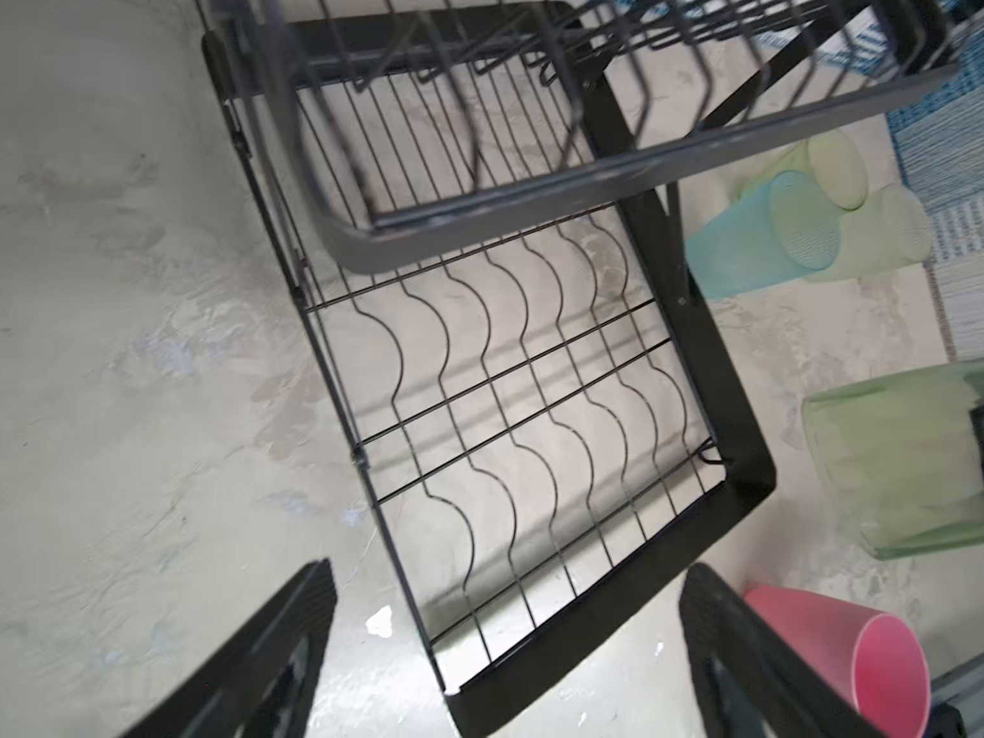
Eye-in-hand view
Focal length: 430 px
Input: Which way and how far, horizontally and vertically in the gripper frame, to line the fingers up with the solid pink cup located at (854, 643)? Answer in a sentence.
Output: Move the gripper 238 mm to the right and 215 mm down.
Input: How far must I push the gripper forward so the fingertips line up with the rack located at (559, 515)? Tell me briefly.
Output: 175 mm in the pointing direction.
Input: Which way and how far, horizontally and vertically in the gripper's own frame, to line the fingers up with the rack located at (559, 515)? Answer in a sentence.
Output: Move the gripper 43 mm to the right and 171 mm down.
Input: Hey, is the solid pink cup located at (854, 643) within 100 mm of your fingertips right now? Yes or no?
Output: no
